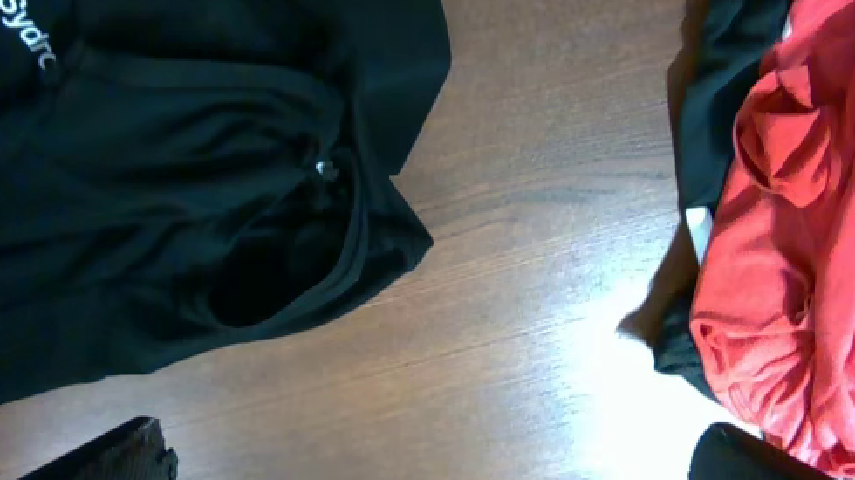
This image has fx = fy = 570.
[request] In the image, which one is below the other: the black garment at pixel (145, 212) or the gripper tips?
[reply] The gripper tips
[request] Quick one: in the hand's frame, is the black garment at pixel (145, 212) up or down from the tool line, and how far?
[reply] 3.5cm down
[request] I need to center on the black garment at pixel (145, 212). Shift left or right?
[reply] left
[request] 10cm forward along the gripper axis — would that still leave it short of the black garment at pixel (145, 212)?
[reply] Yes
